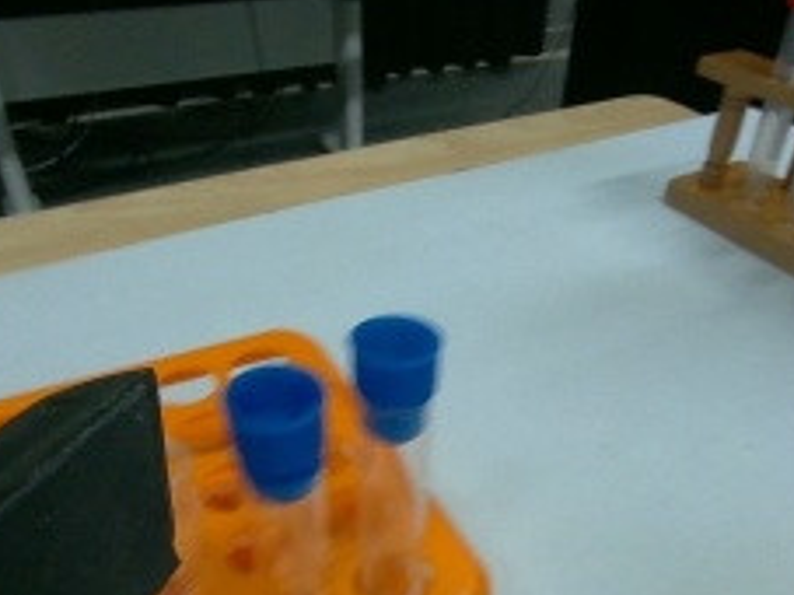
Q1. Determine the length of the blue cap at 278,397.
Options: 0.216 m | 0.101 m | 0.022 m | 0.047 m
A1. 0.022 m

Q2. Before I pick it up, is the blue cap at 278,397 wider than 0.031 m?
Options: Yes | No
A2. No

